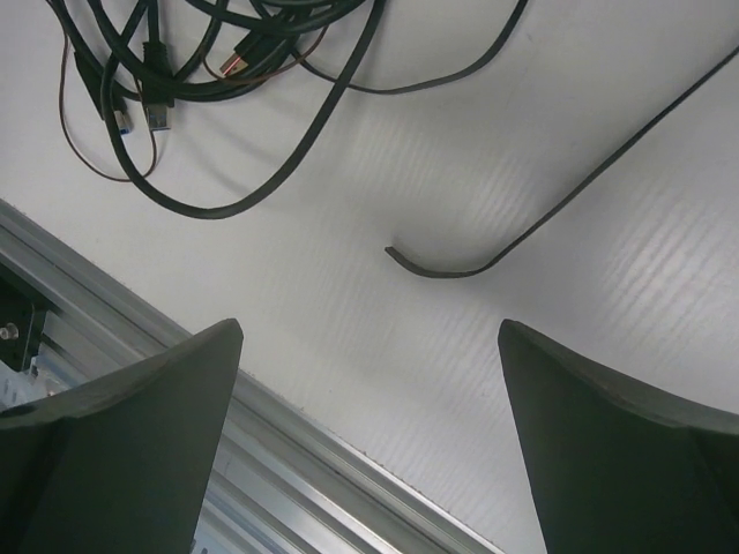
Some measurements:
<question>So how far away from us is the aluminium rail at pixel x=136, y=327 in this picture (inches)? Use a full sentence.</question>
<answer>Measured from the camera, the aluminium rail at pixel x=136, y=327 is 12.3 inches away.</answer>
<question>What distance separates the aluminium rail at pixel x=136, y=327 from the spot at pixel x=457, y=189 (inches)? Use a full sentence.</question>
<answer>A string stretched from the aluminium rail at pixel x=136, y=327 to the spot at pixel x=457, y=189 would measure 9.5 inches.</answer>
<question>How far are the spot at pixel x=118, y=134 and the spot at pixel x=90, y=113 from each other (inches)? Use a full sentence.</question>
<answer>In the real scene, the spot at pixel x=118, y=134 and the spot at pixel x=90, y=113 are separated by 2.2 inches, point to point.</answer>
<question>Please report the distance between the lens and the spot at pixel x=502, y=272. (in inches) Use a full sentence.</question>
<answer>Relative to the camera, the spot at pixel x=502, y=272 sits at a depth of 8.3 inches.</answer>
